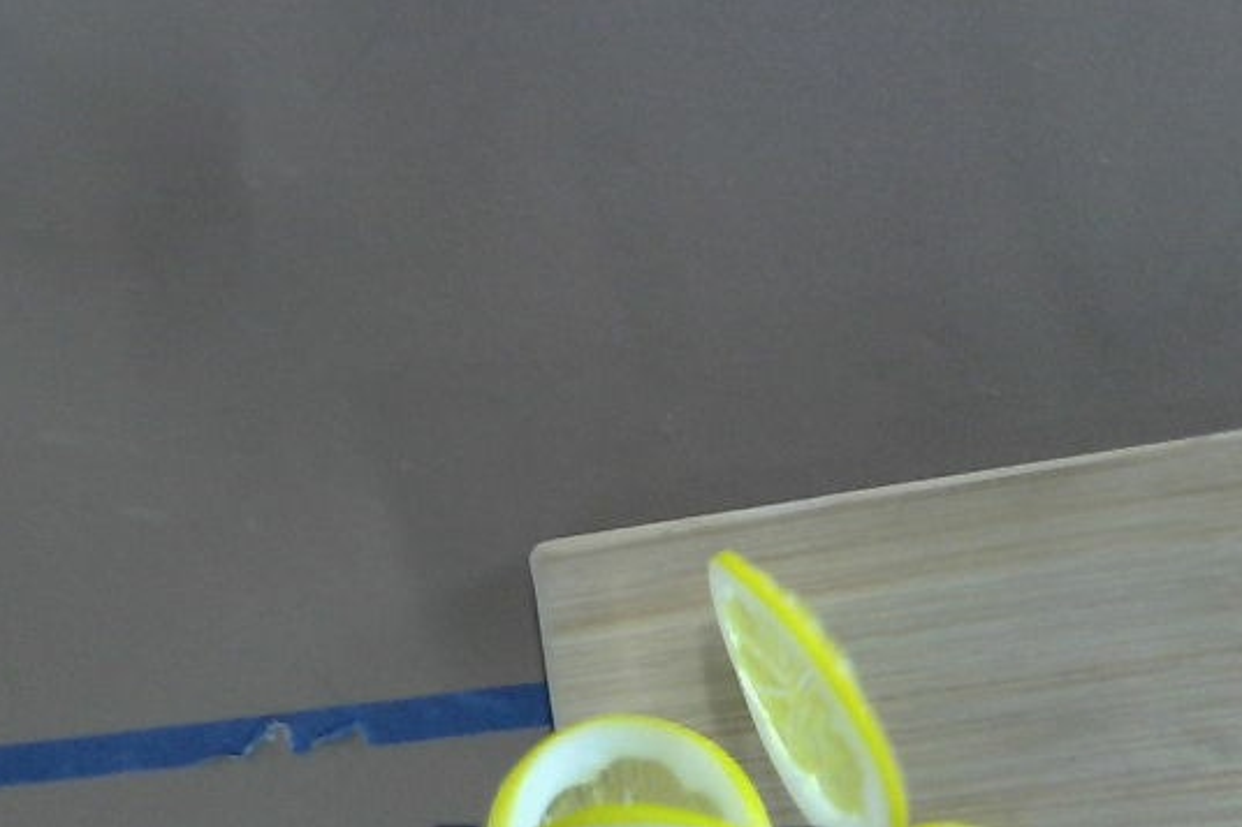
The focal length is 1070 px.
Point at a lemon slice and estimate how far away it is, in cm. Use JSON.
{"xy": [612, 772], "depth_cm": 17.2}
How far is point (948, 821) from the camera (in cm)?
22.0
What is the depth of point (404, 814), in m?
0.255
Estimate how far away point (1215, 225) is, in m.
0.246
